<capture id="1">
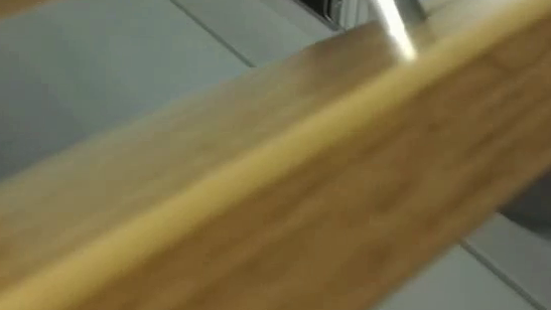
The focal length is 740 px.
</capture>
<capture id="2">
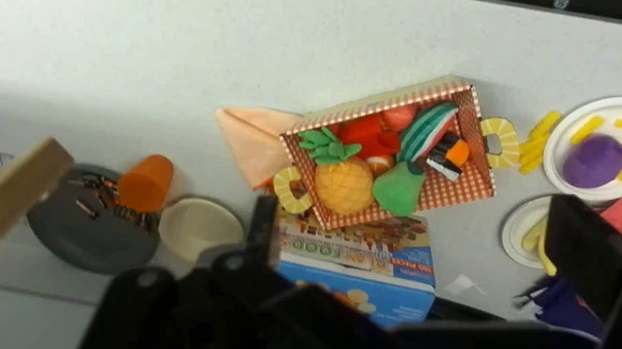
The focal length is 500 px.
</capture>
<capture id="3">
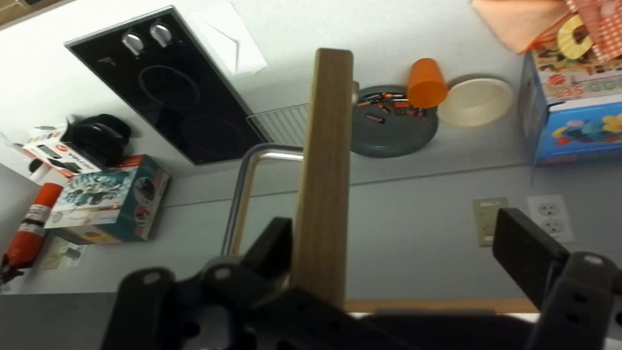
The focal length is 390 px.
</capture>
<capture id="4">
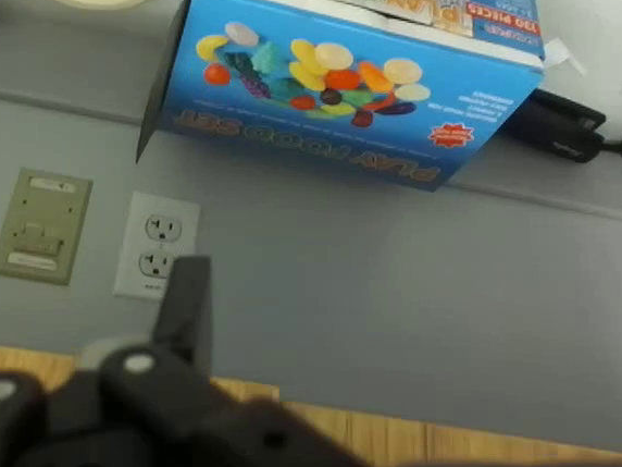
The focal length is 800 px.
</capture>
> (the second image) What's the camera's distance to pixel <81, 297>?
about 95.6 cm
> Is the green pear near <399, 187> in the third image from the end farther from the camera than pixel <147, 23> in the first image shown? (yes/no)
no
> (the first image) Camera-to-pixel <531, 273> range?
about 86.0 cm
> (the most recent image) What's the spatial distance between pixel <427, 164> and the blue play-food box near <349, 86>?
about 13.5 cm
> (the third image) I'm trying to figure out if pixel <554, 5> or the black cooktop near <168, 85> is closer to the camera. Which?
pixel <554, 5>
